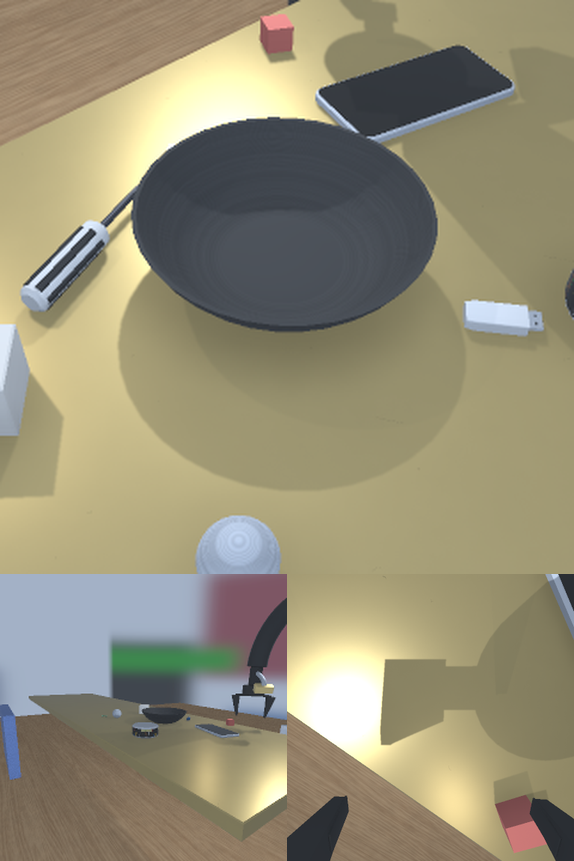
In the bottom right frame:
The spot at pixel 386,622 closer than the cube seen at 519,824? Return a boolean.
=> true
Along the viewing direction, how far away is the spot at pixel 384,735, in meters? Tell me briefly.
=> The range from the camera to the spot at pixel 384,735 is 0.155 m.
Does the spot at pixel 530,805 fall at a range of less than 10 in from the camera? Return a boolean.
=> true
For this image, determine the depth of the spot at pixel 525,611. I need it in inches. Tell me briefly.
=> The spot at pixel 525,611 has a depth from the camera of 5.3 in.
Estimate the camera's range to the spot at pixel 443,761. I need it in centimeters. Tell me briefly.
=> The range from the camera to the spot at pixel 443,761 is 16.4 cm.
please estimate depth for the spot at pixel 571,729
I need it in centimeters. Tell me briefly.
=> The spot at pixel 571,729 sits 16.1 cm from the camera.
